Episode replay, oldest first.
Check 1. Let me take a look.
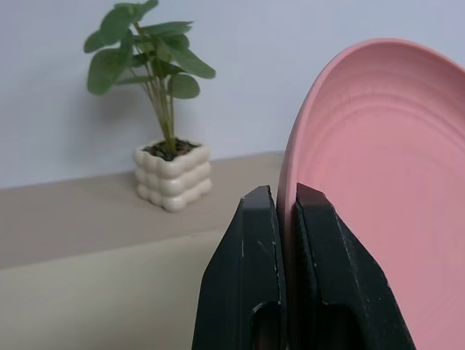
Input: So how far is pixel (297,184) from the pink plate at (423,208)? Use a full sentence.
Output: The actual distance between pixel (297,184) and the pink plate at (423,208) is close to 100 mm.
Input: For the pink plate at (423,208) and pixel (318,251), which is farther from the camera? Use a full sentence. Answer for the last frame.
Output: For the pink plate at (423,208) versus pixel (318,251), the deeper object is the pink plate at (423,208).
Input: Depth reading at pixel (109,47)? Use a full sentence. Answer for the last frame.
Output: The camera depth at pixel (109,47) is 434 mm.
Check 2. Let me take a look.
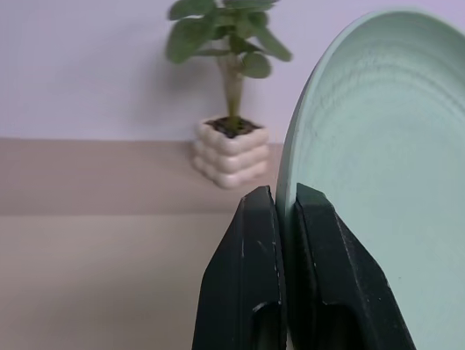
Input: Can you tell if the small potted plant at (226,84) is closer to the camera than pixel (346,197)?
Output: no
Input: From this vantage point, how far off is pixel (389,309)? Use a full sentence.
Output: In camera coordinates, pixel (389,309) has a depth of 60 mm.
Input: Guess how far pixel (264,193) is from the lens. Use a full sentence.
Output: From the viewpoint of this photo, pixel (264,193) is 84 mm away.
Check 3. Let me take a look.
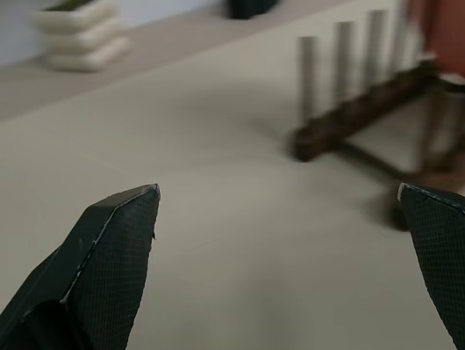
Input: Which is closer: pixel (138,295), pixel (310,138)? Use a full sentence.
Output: Of pixel (138,295) and pixel (310,138), the shallower in depth is pixel (138,295).
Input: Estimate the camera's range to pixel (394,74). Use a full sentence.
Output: The camera sees pixel (394,74) at a depth of 335 mm.
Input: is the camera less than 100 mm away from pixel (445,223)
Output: yes
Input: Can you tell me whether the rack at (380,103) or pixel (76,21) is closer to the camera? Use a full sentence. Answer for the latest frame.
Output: Of pixel (76,21) and the rack at (380,103), the one nearer the lens is the rack at (380,103).
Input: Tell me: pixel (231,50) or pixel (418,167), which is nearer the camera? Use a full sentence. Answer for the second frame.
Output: Comparing pixel (231,50) and pixel (418,167), the smaller distance from the camera belongs to pixel (418,167).
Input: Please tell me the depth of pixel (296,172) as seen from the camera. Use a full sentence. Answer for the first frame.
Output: From the lens, pixel (296,172) is about 88 mm away.
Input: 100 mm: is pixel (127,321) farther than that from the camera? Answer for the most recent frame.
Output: no
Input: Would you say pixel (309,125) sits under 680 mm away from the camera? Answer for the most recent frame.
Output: yes
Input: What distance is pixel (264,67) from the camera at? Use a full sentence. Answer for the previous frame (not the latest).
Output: The camera depth at pixel (264,67) is 464 mm.
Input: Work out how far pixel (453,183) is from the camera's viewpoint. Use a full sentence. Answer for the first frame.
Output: From where the picture was taken, pixel (453,183) is about 176 mm away.
